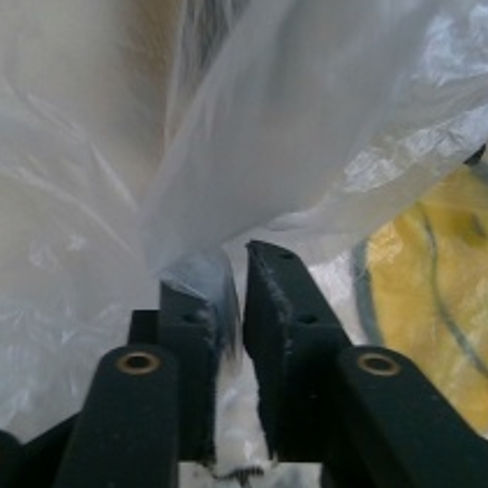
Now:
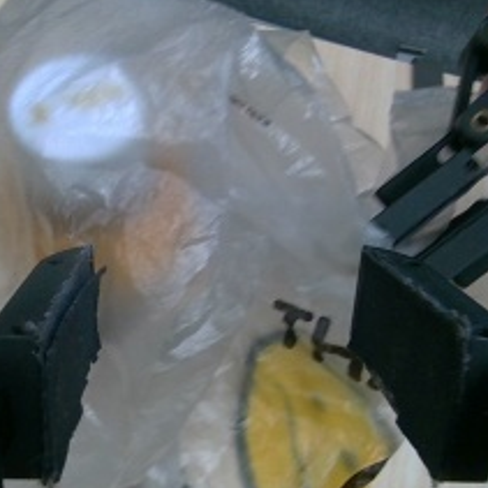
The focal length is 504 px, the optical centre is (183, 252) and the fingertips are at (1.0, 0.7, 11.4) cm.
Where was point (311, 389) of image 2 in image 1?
[462, 202]
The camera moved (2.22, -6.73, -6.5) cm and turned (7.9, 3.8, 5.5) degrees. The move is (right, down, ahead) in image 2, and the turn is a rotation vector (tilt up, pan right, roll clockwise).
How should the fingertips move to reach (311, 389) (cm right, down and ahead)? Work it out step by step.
Same point in image 1: (462, 202)
Lens distortion: small
With the camera's turn undone = (462, 202) rotated by (-7.9, -3.8, -5.5) degrees = (415, 248)
Disparity in y = 248 - 389 = -141 px
Pixels from centre = 248 - 252 = -4 px
Depth = (focal length * move down - pixels from centre * move ahead) / disparity = (504 * (-6.73) - (-4) * (-6.5)) / (-141) = (-3391.92 - 26) / (-141) = -3417.92 / (-141) = 24.2 cm
Right of the camera = (x - centre x) * depth / focal length = (311 - 183) * 24.2 / 504 = 6.1 cm
Down from the camera = (y - centre y) * depth / focal length = (389 - 252) * 24.2 / 504 = 6.6 cm
Offset = (right, down, depth) - fingertips = (6.1, 6.6, 24.2) - (1.0, 0.7, 11.4) = (5.1, 5.9, 12.8) cm
Is that point where the fingertips would close? no
